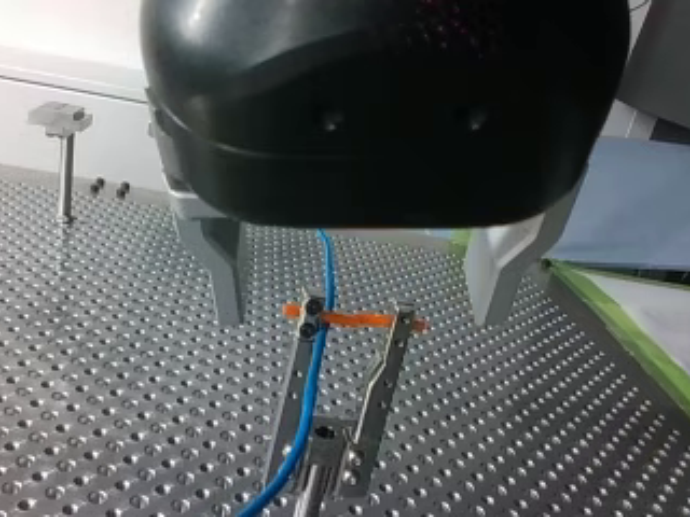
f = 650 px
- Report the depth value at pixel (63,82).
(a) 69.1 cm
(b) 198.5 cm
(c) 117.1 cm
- (c) 117.1 cm
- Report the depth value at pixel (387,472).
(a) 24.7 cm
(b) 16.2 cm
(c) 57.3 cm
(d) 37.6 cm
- (d) 37.6 cm
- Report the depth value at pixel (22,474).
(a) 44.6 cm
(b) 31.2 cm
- (b) 31.2 cm
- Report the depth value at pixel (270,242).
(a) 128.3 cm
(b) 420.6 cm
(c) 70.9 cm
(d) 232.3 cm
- (c) 70.9 cm
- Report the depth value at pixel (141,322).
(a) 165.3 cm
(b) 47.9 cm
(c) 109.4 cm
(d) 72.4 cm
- (b) 47.9 cm
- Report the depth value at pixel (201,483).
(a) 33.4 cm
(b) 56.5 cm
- (a) 33.4 cm
